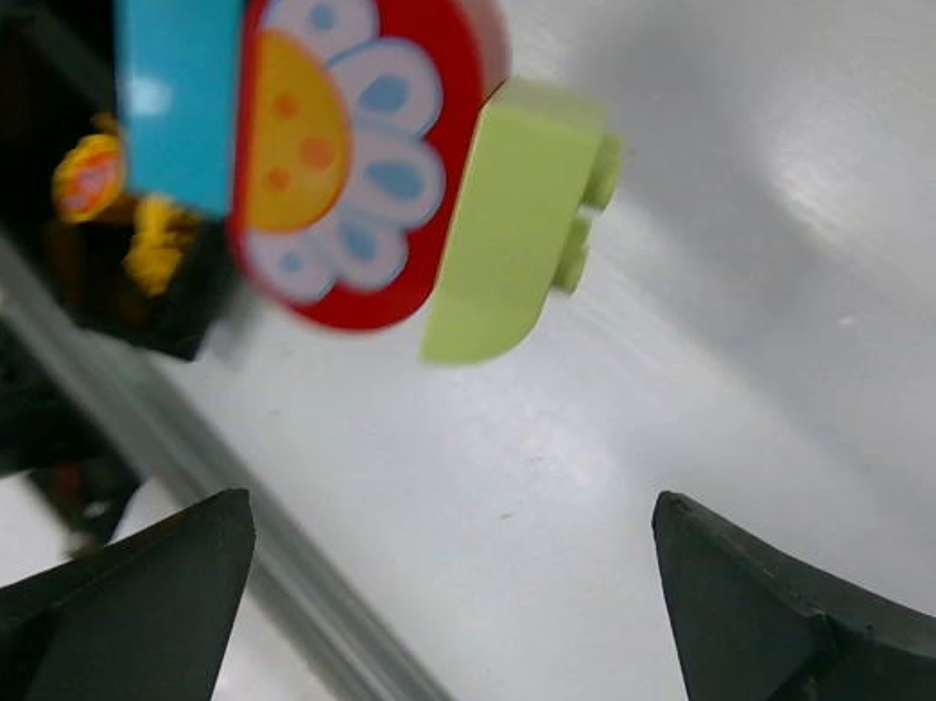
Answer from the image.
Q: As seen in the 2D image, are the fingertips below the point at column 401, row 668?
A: No.
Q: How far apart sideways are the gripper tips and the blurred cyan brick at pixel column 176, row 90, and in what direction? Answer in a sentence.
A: The lateral move that lines the hand up with the blurred cyan brick at pixel column 176, row 90 is 1.7 inches left.
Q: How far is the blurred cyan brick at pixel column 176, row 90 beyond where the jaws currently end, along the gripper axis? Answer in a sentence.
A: Only counting the approach direction, the blurred cyan brick at pixel column 176, row 90 is forward of the fingertip plane by 1.2 inches.
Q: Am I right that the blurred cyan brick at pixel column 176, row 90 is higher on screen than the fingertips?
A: Yes.
